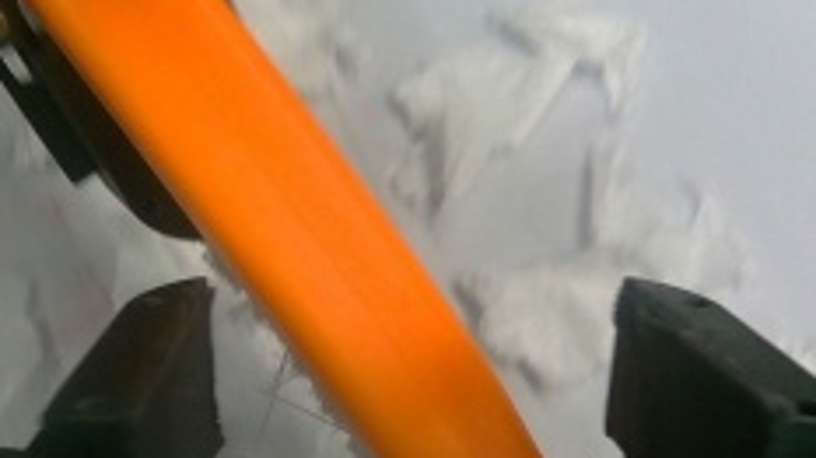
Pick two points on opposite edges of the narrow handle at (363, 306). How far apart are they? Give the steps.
Physical span: about 1.7 cm
Edges: (298, 360), (418, 263)
Span in pixels = sqrt((418 - 298)^2 + (360 - 263)^2) = 154 px
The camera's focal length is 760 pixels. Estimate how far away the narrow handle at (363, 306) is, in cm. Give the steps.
Depth = focal length * physical span / span in pixels = 760 * 1.7 / 154 = 8.4 cm
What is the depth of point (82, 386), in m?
0.074
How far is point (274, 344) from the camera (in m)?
0.211
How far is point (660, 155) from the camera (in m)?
0.256
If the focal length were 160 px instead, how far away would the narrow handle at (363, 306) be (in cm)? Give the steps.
Depth = focal length * physical span / span in pixels = 160 * 1.7 / 154 = 1.8 cm
